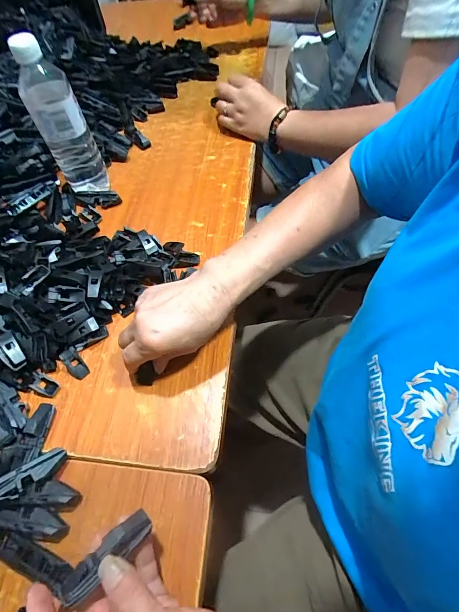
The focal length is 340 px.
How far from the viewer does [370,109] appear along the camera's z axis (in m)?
0.477

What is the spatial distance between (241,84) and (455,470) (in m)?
0.628

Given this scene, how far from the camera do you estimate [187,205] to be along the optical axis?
1.775 ft

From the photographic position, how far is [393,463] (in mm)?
228

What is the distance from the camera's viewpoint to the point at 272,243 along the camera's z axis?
349mm

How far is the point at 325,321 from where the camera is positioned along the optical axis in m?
0.520

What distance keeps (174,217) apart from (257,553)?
47.9 cm

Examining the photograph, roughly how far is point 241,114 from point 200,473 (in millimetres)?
563

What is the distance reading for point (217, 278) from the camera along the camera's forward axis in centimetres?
33.3

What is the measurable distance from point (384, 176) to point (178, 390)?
29.9cm

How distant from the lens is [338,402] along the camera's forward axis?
31.7 centimetres

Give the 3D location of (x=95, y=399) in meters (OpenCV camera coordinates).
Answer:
(-0.152, 0.106, 0.384)

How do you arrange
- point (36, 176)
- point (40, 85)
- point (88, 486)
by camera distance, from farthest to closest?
point (36, 176), point (40, 85), point (88, 486)

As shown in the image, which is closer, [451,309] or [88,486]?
[451,309]

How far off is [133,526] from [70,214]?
454mm

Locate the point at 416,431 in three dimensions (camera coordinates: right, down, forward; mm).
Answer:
(118, 79, 216)

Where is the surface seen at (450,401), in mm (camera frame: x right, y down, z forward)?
(128, 56, 199)

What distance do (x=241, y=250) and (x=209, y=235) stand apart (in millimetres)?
167

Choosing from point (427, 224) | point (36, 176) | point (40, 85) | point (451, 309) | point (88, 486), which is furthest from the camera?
point (36, 176)

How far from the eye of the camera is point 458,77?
24.3 centimetres

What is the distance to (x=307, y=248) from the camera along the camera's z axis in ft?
1.174

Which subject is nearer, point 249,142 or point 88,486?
point 88,486
